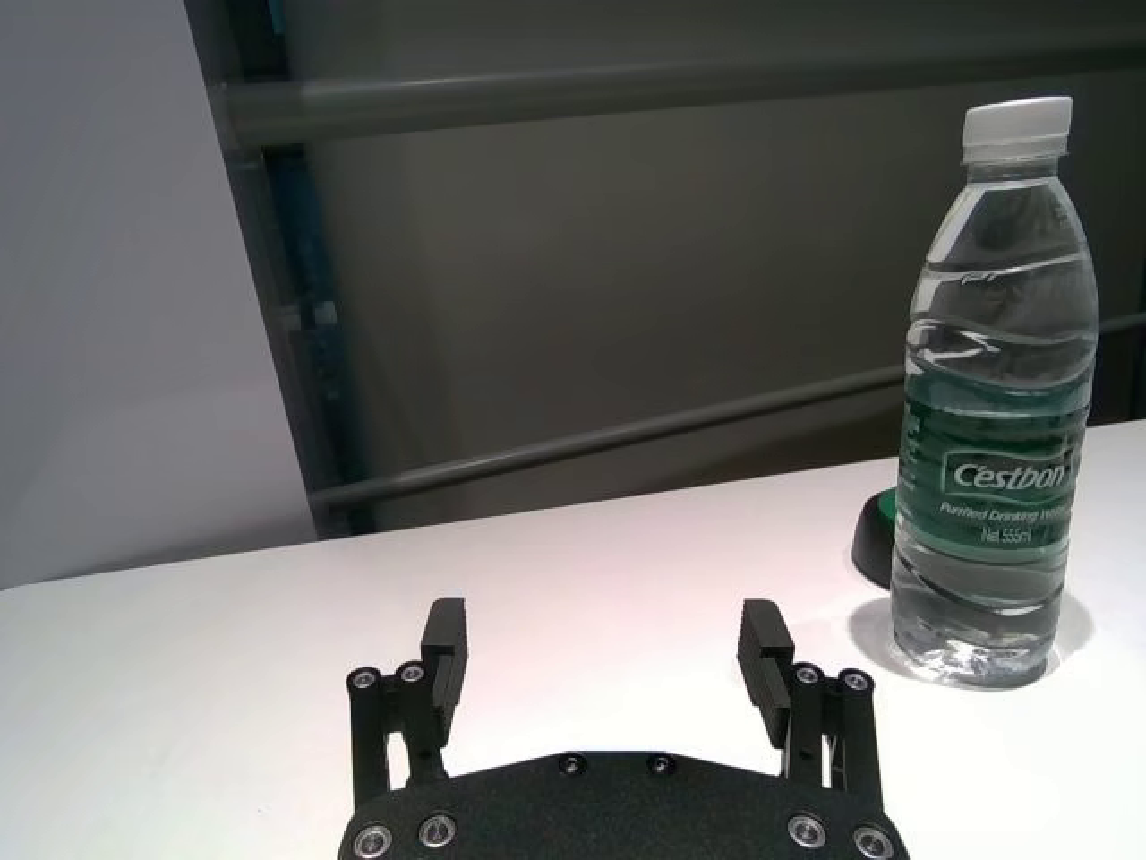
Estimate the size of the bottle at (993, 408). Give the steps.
Physical size ≈ 22.6 cm
Opposite edges: (961, 681), (1030, 100)
Size in the image = √((1030 − 961)² + (681 − 100)²) = 585 px
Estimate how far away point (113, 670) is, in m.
0.370
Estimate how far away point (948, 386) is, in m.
0.263
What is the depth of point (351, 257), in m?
0.812
